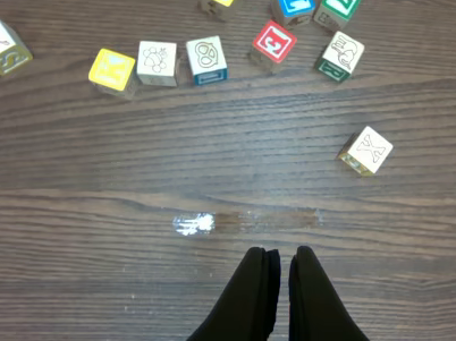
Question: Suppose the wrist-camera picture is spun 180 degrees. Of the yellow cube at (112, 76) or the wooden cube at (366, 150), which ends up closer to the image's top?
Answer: the wooden cube

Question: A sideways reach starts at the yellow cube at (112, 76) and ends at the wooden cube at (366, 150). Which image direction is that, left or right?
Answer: right

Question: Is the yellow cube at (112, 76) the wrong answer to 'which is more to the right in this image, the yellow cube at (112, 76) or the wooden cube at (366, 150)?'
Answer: yes

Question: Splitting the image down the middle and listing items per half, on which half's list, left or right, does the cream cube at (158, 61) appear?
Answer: left

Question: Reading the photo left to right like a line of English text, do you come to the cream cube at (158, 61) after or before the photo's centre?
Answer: before

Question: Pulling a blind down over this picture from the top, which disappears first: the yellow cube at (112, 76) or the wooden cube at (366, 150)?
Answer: the yellow cube

